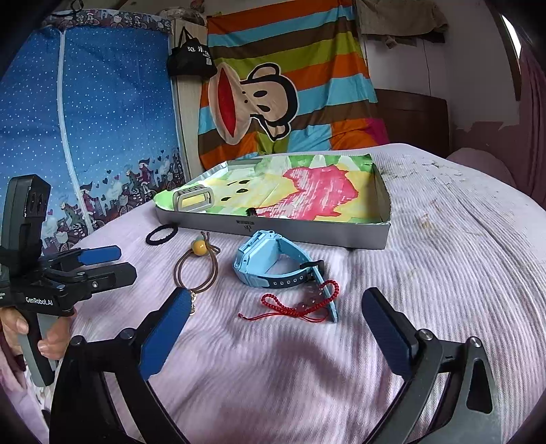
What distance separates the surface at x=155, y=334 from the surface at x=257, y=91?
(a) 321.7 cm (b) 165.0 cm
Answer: b
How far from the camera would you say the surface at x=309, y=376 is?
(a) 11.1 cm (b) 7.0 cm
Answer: a
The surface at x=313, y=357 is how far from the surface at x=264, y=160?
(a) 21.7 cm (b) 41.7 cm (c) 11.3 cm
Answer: b
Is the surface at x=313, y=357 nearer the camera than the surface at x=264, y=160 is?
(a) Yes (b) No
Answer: a
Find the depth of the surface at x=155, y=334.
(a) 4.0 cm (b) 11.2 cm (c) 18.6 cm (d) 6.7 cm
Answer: d
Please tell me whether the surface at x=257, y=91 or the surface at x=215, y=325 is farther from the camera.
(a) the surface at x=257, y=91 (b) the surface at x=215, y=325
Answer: a
